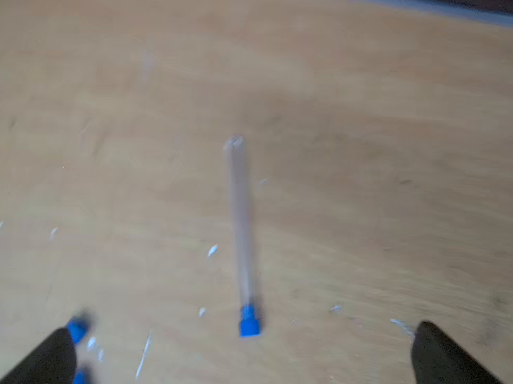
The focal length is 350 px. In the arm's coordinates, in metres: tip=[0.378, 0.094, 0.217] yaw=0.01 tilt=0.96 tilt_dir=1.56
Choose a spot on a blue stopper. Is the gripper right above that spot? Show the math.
Blue stopper: pixel (249, 321)
Spot straight below the gripper: (229, 346)
Offset right in the image ≈ 0.015 m
Offset up in the image ≈ 0.016 m
Image right, in the arm's axes = (cos(yaw), sin(yaw)) = (cos(0.01), sin(0.01)) = (1.000, 0.010)
Image up, in the arm's axes = (-sin(yaw), cos(yaw)) = (-0.010, 1.000)
Move = offset right × image right + offset up × image up = 0.015 × (1.000, 0.010) + 0.016 × (-0.010, 1.000) = (0.015, 0.016) m
Goal = tip + move = (0.378, 0.094) + (0.015, 0.016) = (0.393, 0.110) m
Distance to move = √(0.015² + 0.016²) = 0.022 m
Lined up (within 0.02 m)? 0.022 ≥ 0.02, so no
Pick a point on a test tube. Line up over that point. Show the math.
Test tube: pixel (235, 144)
Spot straight below the gripper: (229, 346)
Offset right in the image ≈ 0.004 m
Offset up in the image ≈ 0.161 m
Image right, in the arm's axes = (cos(yaw), sin(yaw)) = (cos(0.01), sin(0.01)) = (1.000, 0.010)
Image up, in the arm's axes = (-sin(yaw), cos(yaw)) = (-0.010, 1.000)
Move = offset right × image right + offset up × image up = 0.004 × (1.000, 0.010) + 0.161 × (-0.010, 1.000) = (0.002, 0.161) m
Goal = tip + move = (0.378, 0.094) + (0.002, 0.161) = (0.380, 0.255) m
Distance to move = √(0.002² + 0.161²) = 0.161 m
Lined up before moving (within 0.02 m)? 0.161 ≥ 0.02, so no
